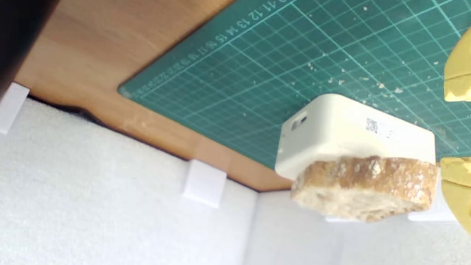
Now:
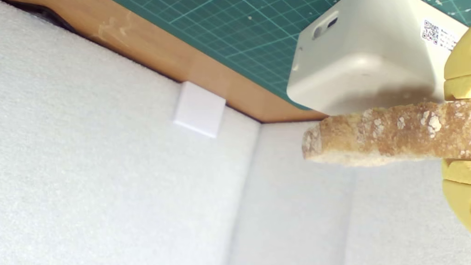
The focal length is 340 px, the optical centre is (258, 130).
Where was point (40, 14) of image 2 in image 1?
[77, 114]
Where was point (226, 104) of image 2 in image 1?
[227, 177]
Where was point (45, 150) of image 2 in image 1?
[75, 225]
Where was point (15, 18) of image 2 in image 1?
[57, 118]
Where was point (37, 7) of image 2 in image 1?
[75, 108]
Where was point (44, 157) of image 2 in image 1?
[74, 232]
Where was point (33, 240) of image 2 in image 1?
out of view
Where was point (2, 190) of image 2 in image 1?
[38, 262]
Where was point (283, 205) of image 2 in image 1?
out of view
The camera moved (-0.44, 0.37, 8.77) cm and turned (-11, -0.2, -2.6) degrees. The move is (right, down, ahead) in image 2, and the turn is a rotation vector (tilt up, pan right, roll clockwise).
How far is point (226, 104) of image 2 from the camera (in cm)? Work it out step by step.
In image 1: (227, 177)
Lens distortion: small
Corrected for the turn = (227, 177) rotated by (11, 0.2, 2.6) degrees = (228, 110)
Parallax in y = 110 − 104 = 6 px, too small to triangulate
Depth by eye ≈ 55.8 cm
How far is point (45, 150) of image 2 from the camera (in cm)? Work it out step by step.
In image 1: (75, 225)
Lens distortion: small
Corrected for the turn = (75, 225) rotated by (11, 0.2, 2.6) degrees = (80, 149)
Parallax in x = 80 − 45 = 35 px
Pixels from centre = 80 − 258 = -178 px
Depth = (focal length × move right − pixels from centre × move ahead) / parallax = (340 × (-0.44) − (-178) × 8.77) / 35 = (-149.6 − (-1561.06)) / 35 = 1411.46 / 35 = 40.3 cm
